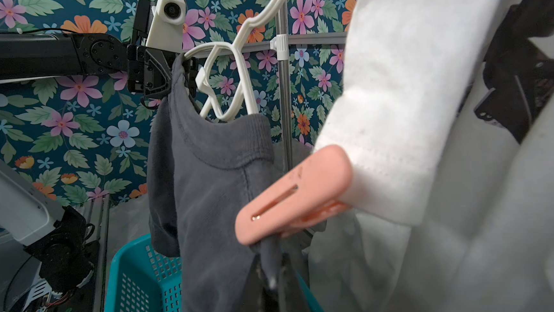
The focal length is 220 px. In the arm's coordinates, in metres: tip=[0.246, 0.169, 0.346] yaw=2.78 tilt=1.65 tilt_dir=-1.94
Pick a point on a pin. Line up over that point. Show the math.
Pin: pixel (295, 193)
Spot straight below the gripper: (267, 266)
Gap right in the picture ≈ 0.012 m
Gap up in the picture ≈ -0.008 m (as if seen from straight overhead; perspective puts the point's pixel above the landing spot)
Picture right, in the arm's axes = (cos(yaw), sin(yaw)) = (cos(2.78), sin(2.78)) = (-0.935, 0.354)
Picture up, in the arm's axes = (-sin(yaw), cos(yaw)) = (-0.354, -0.935)
Move = gap right · picture right + gap up · picture up = 0.012 · (-0.935, 0.354) + (-0.008) · (-0.354, -0.935) = (-0.008, 0.012) m
Goal = tip + move = (0.246, 0.169) + (-0.008, 0.012) = (0.238, 0.181) m
Distance to move = √((-0.008)² + 0.012²) = 0.014 m
Lined up before the move (within 0.02 m)? 0.014 < 0.02, so yes
